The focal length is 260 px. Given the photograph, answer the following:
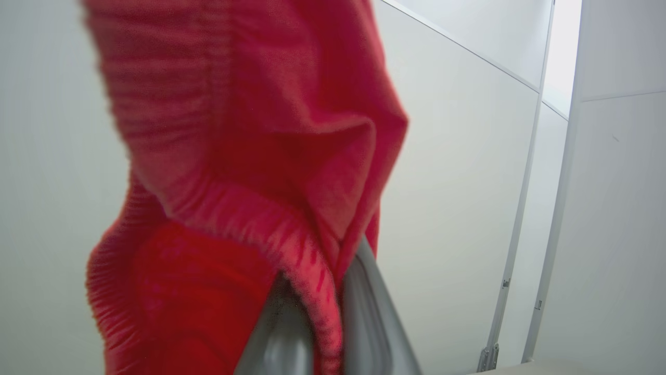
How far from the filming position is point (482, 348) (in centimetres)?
104.6

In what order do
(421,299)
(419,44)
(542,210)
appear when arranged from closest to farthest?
(419,44), (421,299), (542,210)

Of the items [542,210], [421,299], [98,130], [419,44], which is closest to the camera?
[98,130]

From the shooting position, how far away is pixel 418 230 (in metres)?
0.790

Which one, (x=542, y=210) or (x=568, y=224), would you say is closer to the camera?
(x=568, y=224)

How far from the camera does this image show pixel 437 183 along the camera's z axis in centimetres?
79.9

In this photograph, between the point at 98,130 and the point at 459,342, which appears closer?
the point at 98,130

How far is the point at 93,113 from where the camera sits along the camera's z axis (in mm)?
440

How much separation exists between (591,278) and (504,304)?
34.8 centimetres

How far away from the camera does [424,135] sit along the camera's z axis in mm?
749

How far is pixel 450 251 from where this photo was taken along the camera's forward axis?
871mm

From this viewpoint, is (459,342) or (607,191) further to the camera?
(459,342)

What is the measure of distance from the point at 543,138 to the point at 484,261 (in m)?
0.526

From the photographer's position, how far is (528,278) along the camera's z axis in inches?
37.79

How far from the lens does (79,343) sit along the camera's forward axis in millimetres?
456

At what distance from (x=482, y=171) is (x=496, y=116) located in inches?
7.83

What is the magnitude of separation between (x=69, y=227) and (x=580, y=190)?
51.34 inches

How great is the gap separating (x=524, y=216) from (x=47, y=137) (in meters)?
1.393

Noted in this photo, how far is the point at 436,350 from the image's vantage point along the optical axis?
90.6 centimetres

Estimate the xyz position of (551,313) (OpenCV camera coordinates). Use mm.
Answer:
(730, 418, 801)

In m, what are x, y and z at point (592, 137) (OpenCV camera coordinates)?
(0.820, -0.152, 0.751)

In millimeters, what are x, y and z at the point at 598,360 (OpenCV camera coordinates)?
(802, 519, 694)

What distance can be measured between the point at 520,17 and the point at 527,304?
42.53 inches
